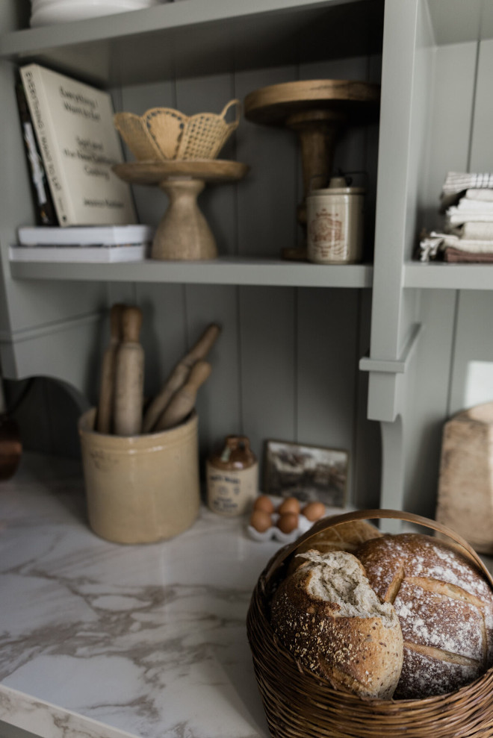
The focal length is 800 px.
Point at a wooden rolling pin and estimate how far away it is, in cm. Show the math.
Pixel: (109, 371)
Endpoints: (101, 431), (118, 303)
Apparent size = sqrt((118 - 101)**2 + (431 - 303)**2) = 129 px
Real size ~ 22.7 cm
Distance from the camera = focal length * real size / apparent size = 800 * 22.7 / 129 = 140.8 cm
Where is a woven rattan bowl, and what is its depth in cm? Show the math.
Pixel: (175, 133)
Endpoints: (120, 134), (237, 127)
Apparent size = sqrt((237 - 120)**2 + (134 - 127)**2) = 117 px
Real size ~ 17.5 cm
Distance from the camera = focal length * real size / apparent size = 800 * 17.5 / 117 = 119.7 cm
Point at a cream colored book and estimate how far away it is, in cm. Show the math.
Pixel: (78, 148)
Endpoints: (38, 64), (107, 224)
Apparent size = sqrt((107 - 38)**2 + (224 - 64)**2) = 174 px
Real size ~ 29.0 cm
Distance from the camera = focal length * real size / apparent size = 800 * 29.0 / 174 = 133.3 cm
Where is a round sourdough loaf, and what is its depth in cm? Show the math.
Pixel: (339, 625)
Endpoints: (297, 568), (391, 695)
Apparent size = sqrt((391 - 297)**2 + (695 - 568)**2) = 158 px
Real size ~ 18.2 cm
Distance from the camera = focal length * real size / apparent size = 800 * 18.2 / 158 = 92.2 cm
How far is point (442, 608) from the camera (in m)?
0.943
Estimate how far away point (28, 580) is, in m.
1.267
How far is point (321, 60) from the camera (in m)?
1.273
